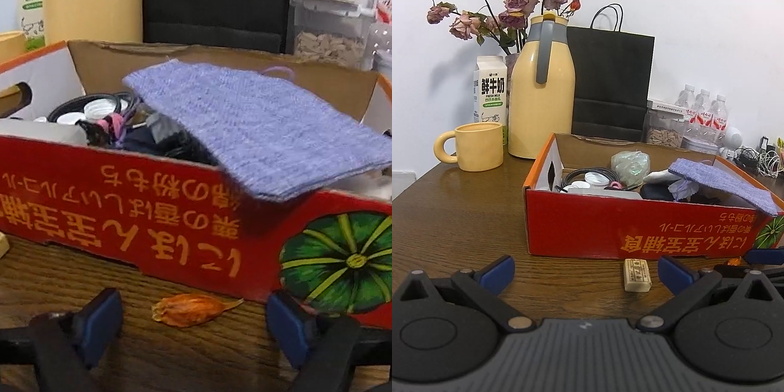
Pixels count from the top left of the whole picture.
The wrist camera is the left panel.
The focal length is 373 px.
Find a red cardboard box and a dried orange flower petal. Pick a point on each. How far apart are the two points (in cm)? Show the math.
Red cardboard box: pixel (144, 217), depth ≈ 15.9 cm
Dried orange flower petal: pixel (194, 308), depth ≈ 15.7 cm
Difference across the image ≈ 4.5 cm
Depth difference = 15.9 - 15.7 = 0.2 cm
Distance = √(difference across the image² + depth difference²) = √(4.5² + 0.2²) = 4.5 cm
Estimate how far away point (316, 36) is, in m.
0.455
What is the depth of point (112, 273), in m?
0.185
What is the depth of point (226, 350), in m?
0.152
